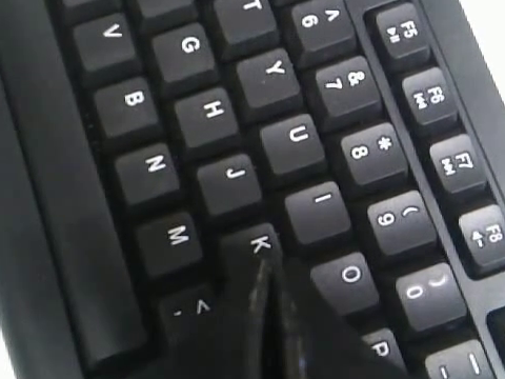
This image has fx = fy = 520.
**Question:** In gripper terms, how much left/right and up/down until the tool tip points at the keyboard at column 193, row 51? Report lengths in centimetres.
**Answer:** 2.0 left, 5.7 up

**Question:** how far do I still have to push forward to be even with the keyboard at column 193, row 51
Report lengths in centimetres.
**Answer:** 4.2

